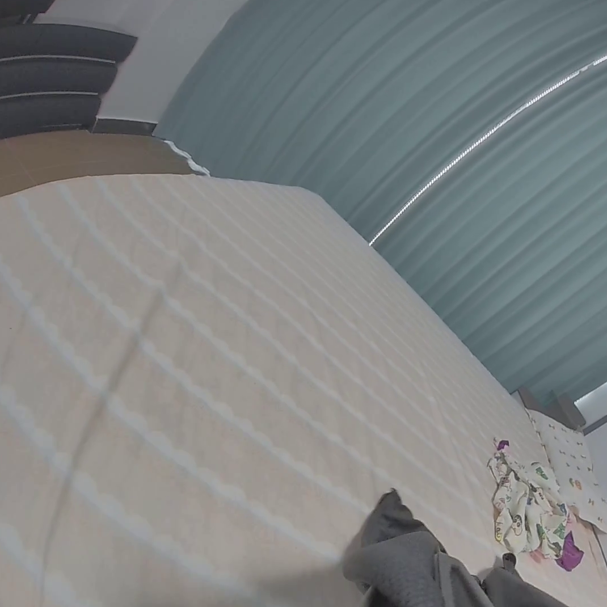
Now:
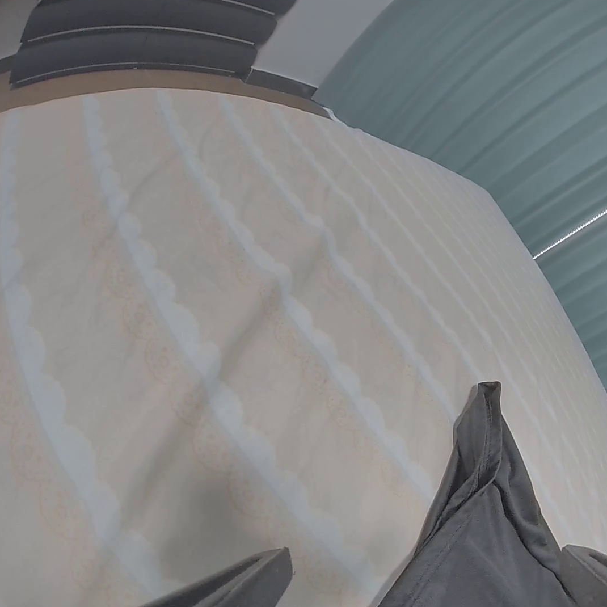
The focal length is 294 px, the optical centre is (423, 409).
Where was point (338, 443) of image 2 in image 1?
[202, 357]
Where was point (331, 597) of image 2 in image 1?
[207, 422]
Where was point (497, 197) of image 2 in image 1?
[332, 194]
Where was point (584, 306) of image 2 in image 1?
[427, 272]
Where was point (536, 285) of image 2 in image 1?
[367, 261]
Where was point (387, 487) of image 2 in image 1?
[233, 376]
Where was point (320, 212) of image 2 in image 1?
[175, 246]
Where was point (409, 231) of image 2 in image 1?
[237, 244]
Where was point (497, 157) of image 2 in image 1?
[326, 159]
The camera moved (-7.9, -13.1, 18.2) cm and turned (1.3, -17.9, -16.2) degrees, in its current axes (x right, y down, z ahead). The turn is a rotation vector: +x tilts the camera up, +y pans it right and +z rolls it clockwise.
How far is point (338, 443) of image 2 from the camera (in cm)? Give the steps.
Same point in image 1: (202, 357)
Lens distortion: too large to triangulate
Depth ≈ 17.6 cm
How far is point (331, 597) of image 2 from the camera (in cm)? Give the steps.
Same point in image 1: (207, 422)
Lens distortion: too large to triangulate
Depth ≈ 13.7 cm
